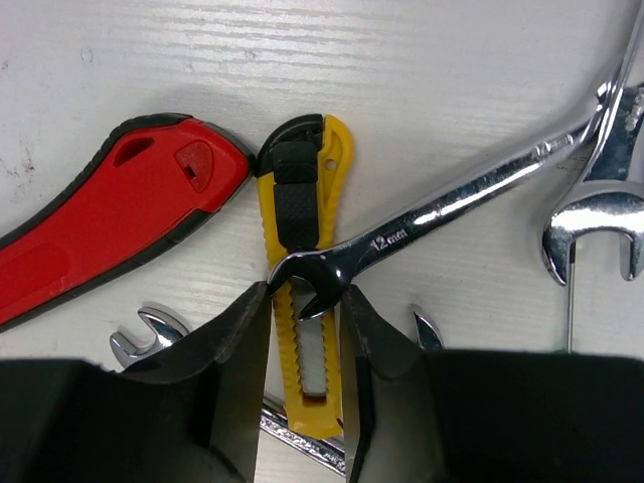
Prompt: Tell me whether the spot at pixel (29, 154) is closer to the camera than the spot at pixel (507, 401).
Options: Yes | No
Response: No

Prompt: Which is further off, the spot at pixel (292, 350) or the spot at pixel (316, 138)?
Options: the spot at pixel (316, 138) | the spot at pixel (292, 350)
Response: the spot at pixel (292, 350)

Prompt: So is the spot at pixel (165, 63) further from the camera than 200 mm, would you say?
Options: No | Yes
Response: No

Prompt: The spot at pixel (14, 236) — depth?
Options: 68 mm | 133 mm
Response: 133 mm

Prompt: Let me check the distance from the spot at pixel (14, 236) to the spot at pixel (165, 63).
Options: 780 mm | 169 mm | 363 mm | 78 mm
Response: 78 mm

